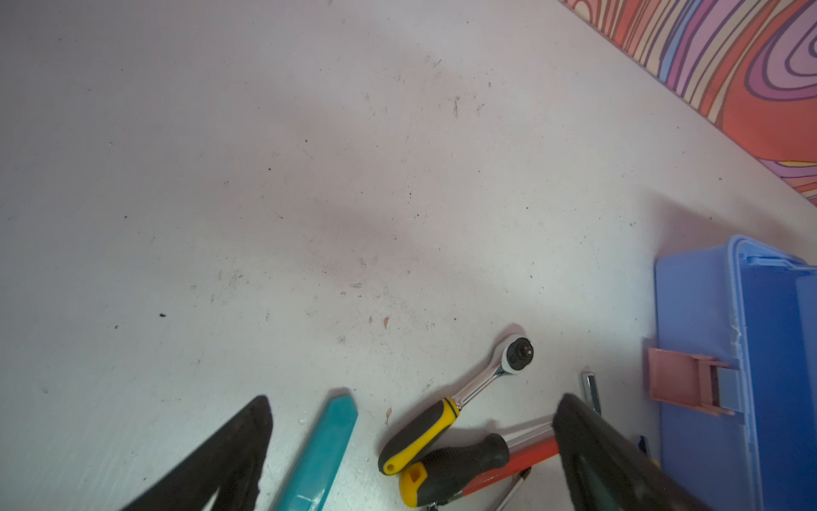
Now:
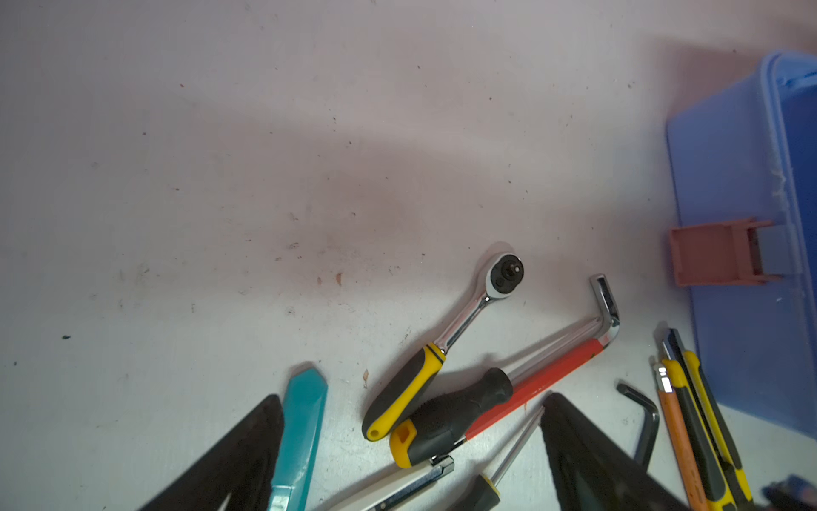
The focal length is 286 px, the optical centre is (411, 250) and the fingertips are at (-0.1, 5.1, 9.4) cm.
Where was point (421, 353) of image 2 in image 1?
[439, 404]
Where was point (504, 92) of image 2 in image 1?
[538, 205]
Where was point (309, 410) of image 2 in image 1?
[339, 432]
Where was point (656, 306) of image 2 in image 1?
[632, 412]
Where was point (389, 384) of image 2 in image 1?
[407, 426]
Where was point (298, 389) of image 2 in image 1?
[333, 411]
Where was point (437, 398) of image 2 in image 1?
[445, 449]
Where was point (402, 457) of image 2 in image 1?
[411, 496]
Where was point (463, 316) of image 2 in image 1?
[478, 381]
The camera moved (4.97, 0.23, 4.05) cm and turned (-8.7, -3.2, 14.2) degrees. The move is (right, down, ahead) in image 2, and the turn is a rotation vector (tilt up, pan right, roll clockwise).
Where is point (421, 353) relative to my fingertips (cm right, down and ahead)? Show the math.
Same point in image 1: (439, 404)
Lens distortion: small
Corrected for the turn = (439, 404) rotated by (8.7, 3.2, -14.2) degrees = (483, 341)
Parallax in x = 483 - 421 = 62 px
Pixels from centre = 483 - 411 = 72 px
Depth = (focal length * move right - pixels from centre * move ahead) / parallax = (286 * 4.97 - 72 * 4.05) / 62 = (1421.42 - 291.6) / 62 = 1129.82 / 62 = 18.2 cm
Right of the camera ≈ 0.6 cm
Down from the camera ≈ 6.1 cm
Offset = (right, down, depth) - fingertips = (0.6, 6.1, 18.2) - (-0.1, 5.1, 9.4) = (0.7, 1.0, 8.8) cm
If I closed now, would that point be between the fingertips? no
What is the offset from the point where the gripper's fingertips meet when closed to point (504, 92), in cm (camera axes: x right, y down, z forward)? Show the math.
Same point in image 1: (538, 205)
Lens distortion: small
Corrected for the turn = (538, 205) rotated by (8.7, 3.2, -14.2) degrees = (542, 123)
Parallax in x = 542 - 504 = 38 px
Pixels from centre = 542 - 411 = 131 px
Depth = (focal length * move right - pixels from centre * move ahead) / parallax = (286 * 4.97 - 131 * 4.05) / 38 = (1421.42 - 530.55) / 38 = 890.87 / 38 = 23.4 cm
Right of the camera ≈ 7.6 cm
Down from the camera ≈ -12.1 cm
Offset = (right, down, depth) - fingertips = (7.6, -12.1, 23.4) - (-0.1, 5.1, 9.4) = (7.7, -17.2, 14.0) cm
If I closed now, would that point be between the fingertips? no
